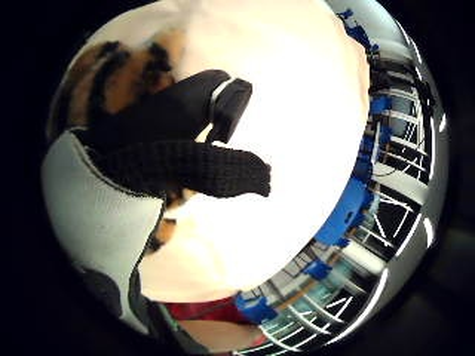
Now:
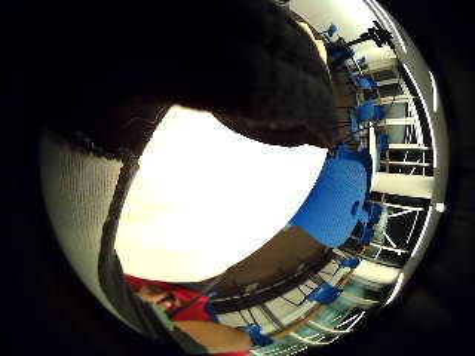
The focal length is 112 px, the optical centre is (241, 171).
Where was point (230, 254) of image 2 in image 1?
[268, 276]
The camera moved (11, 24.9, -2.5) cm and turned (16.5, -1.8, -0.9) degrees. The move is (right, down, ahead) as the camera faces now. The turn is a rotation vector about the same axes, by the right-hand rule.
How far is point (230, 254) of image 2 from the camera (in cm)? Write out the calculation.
Match in image 1: (268, 276)
Lens distortion: too large to triangulate
Estimated depth ~ 18.7 cm
